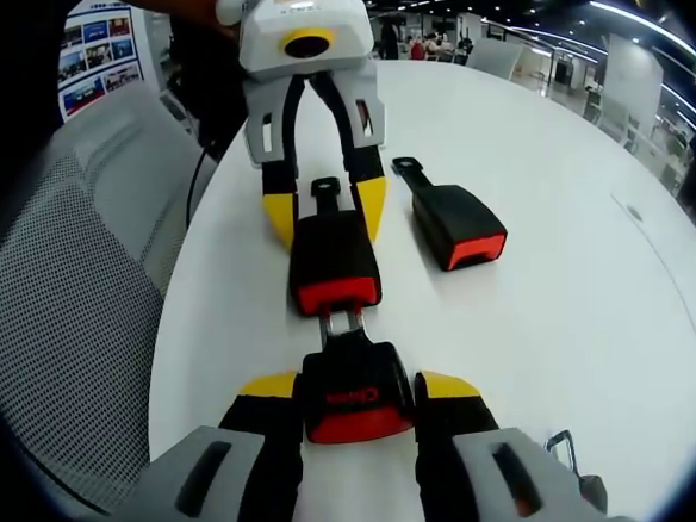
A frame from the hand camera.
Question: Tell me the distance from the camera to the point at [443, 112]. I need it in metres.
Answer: 0.399 m

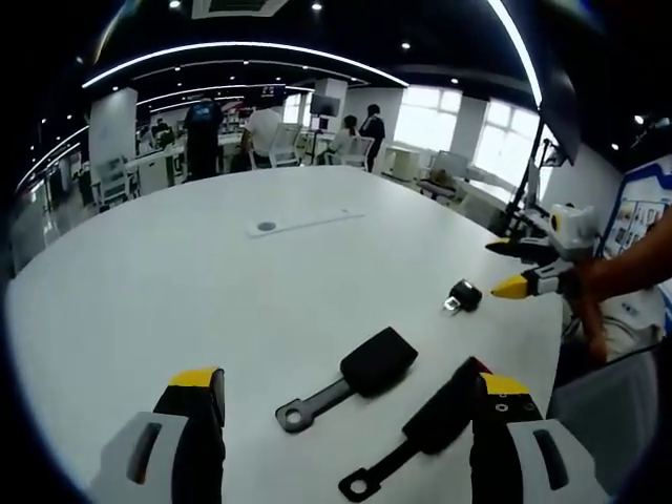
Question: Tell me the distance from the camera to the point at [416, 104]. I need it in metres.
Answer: 4.296 m

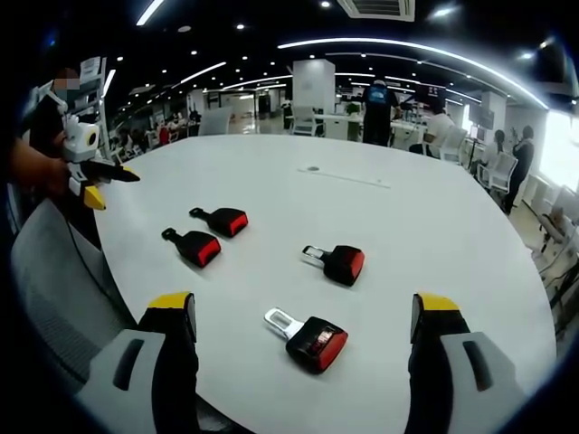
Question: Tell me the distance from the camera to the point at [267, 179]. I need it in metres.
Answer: 0.587 m

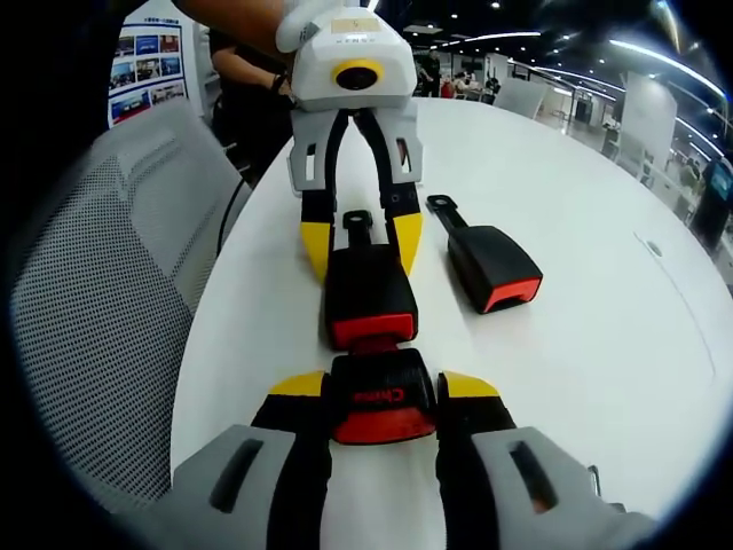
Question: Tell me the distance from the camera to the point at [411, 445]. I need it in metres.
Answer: 0.102 m

